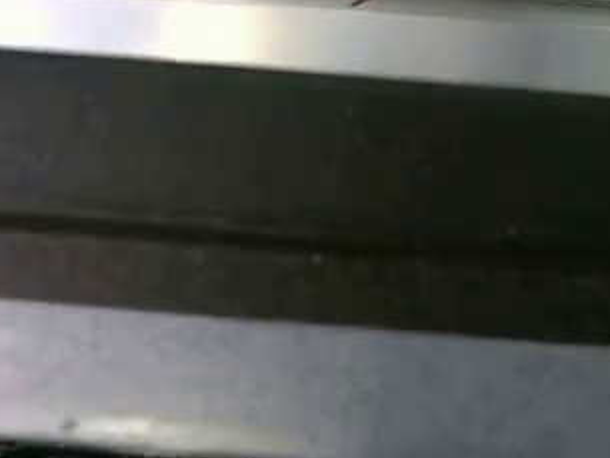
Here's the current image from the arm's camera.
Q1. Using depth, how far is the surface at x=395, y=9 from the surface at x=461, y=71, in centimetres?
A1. 2.6

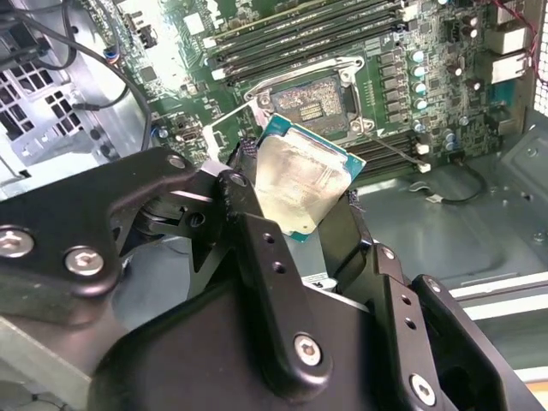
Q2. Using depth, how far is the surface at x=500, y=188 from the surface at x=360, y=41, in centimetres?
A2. 16.5

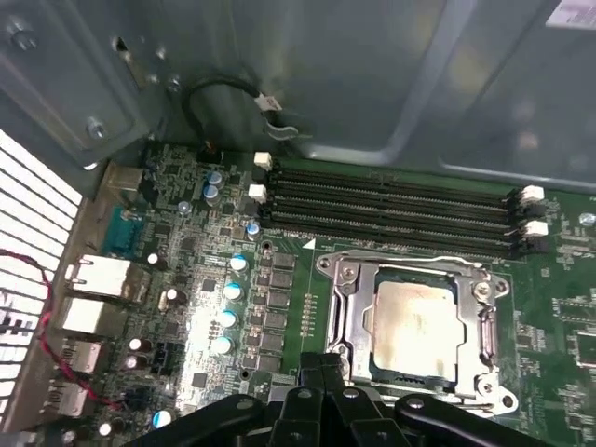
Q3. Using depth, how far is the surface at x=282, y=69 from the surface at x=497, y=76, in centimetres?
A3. 9.0

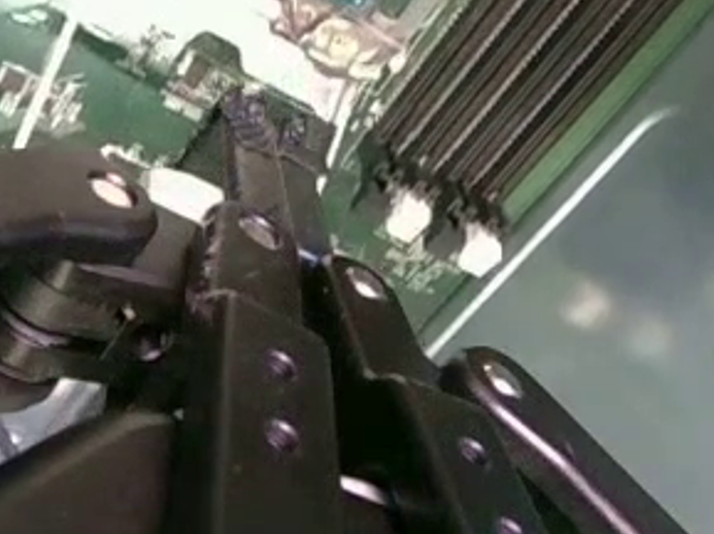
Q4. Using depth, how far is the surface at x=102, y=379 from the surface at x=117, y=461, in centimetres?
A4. 3.6

